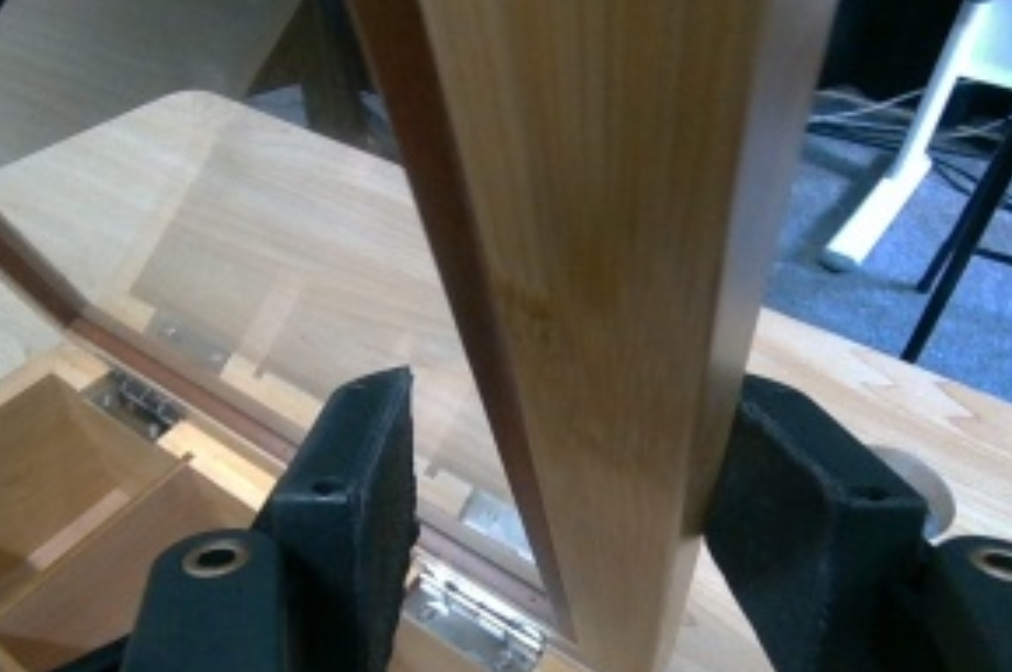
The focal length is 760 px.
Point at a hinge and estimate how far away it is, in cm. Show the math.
Position in the image: (474, 621)
Edge pixels: (452, 646), (487, 594)
Size in pixels = √((487 - 452)² + (646 - 594)²) = 63 px
Real size ≈ 1.6 cm
Depth = focal length · real size / size in pixels = 760 · 1.6 / 63 = 19.3 cm
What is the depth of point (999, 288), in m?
1.394
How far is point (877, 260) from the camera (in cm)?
145.7
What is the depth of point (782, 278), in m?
1.428
